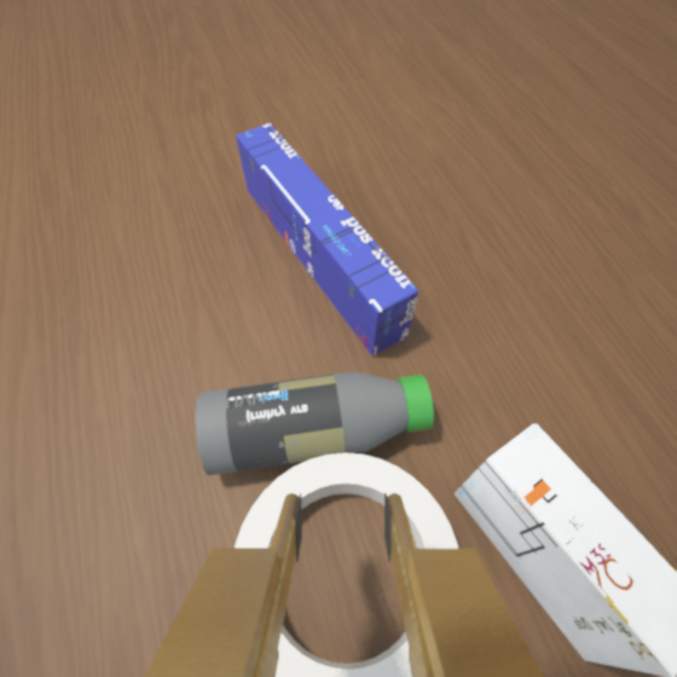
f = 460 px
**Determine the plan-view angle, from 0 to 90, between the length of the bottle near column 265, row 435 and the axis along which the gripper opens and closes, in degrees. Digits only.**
9

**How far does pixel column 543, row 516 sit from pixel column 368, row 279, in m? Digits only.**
0.15

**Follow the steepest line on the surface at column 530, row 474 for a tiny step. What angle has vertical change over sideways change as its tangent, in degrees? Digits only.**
0

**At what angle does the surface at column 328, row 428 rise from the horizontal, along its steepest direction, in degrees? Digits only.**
38

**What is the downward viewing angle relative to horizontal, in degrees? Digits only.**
59

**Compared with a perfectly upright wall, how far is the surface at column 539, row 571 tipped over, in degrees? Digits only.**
0

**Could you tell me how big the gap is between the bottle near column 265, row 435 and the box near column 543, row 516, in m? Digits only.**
0.03

